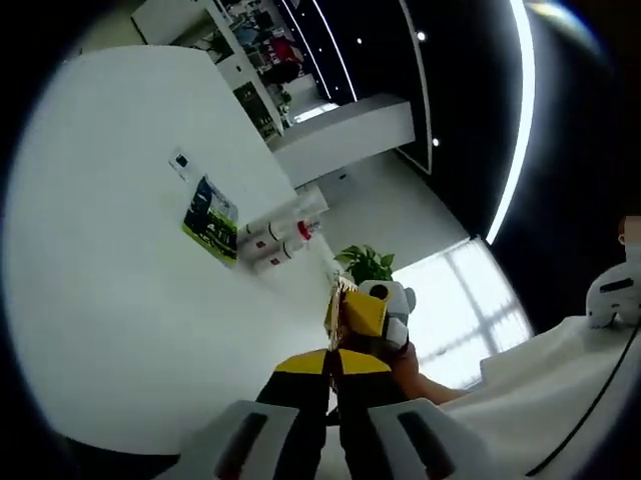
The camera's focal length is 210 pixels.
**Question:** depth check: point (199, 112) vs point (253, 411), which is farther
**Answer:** point (199, 112)

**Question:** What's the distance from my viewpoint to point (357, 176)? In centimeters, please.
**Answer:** 364.8 cm

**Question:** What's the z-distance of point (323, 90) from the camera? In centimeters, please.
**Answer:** 447.5 cm

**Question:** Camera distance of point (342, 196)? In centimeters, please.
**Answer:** 350.3 cm

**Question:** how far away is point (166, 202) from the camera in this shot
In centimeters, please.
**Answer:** 22.2 cm

